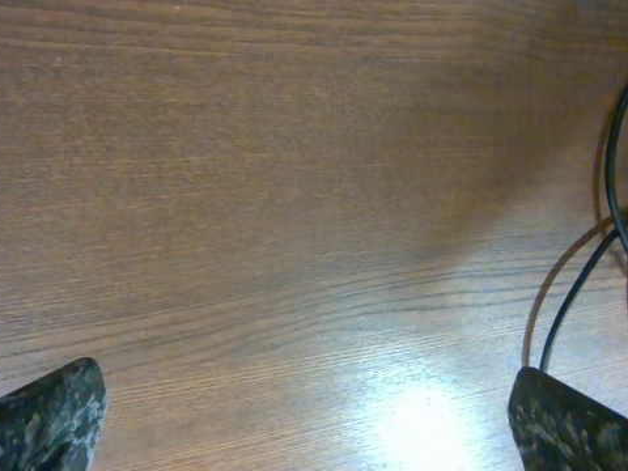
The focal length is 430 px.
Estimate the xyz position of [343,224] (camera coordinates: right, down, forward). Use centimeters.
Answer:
(1.8, -0.7, 26.0)

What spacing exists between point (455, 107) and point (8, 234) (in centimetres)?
26.2

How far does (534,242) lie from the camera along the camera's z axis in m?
0.31

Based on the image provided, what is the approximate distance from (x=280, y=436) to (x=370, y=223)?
0.15 m

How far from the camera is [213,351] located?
24.9cm

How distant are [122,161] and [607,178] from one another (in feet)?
1.10

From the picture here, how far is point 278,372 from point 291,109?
158mm

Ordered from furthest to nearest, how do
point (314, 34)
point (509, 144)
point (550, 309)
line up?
point (550, 309)
point (509, 144)
point (314, 34)

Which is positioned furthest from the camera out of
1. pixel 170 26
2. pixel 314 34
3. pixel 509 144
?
pixel 509 144

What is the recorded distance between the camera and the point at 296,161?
9.64 inches

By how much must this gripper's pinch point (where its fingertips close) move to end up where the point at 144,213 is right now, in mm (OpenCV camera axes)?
(-89, -45, 130)

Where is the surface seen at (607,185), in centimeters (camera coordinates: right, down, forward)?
(22.2, -3.8, 31.7)

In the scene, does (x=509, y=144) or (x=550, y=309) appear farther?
(x=550, y=309)

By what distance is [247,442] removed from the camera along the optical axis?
0.27 m

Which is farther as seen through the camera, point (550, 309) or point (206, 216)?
point (550, 309)

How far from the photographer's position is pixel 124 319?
0.758 feet

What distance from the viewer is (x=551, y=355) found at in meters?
0.33

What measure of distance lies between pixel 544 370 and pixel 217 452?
0.829ft

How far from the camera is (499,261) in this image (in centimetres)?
30.1

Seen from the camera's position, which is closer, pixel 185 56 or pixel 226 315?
pixel 185 56

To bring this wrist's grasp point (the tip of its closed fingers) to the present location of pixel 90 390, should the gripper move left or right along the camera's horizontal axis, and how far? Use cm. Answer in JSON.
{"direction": "left", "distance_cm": 4.7}

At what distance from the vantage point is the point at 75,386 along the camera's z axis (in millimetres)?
82

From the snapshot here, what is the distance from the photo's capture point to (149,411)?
0.799 ft

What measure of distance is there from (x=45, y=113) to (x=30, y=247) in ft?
0.22

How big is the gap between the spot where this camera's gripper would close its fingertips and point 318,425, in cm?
20.5

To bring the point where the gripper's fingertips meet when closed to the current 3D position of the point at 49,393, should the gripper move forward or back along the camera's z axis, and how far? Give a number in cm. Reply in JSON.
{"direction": "back", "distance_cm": 2.1}

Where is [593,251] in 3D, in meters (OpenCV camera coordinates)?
(0.218, 0.013, 0.327)
